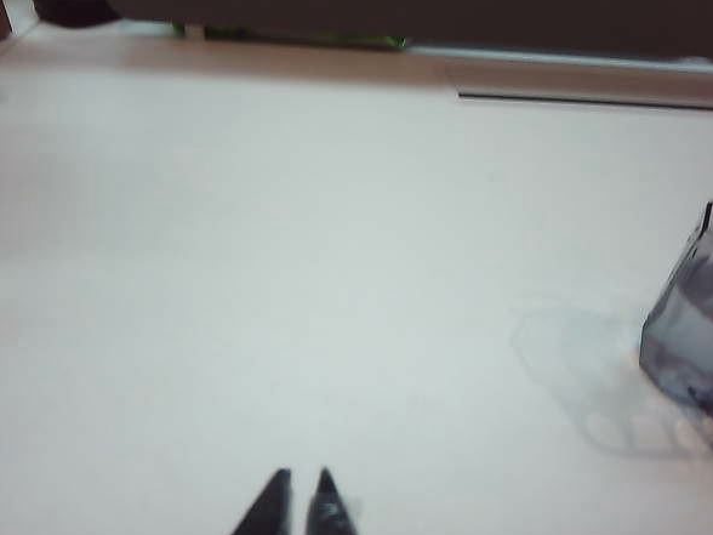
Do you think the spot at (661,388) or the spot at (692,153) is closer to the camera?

The nearer one is the spot at (661,388).

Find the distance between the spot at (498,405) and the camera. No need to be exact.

I'd estimate 309 millimeters.

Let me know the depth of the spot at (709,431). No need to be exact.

I'd say 307 millimeters.

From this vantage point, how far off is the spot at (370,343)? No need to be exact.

I'd estimate 338 millimeters.

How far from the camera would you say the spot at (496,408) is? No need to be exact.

Roughly 308 millimeters from the viewpoint.

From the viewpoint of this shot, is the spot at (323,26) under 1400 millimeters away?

Yes

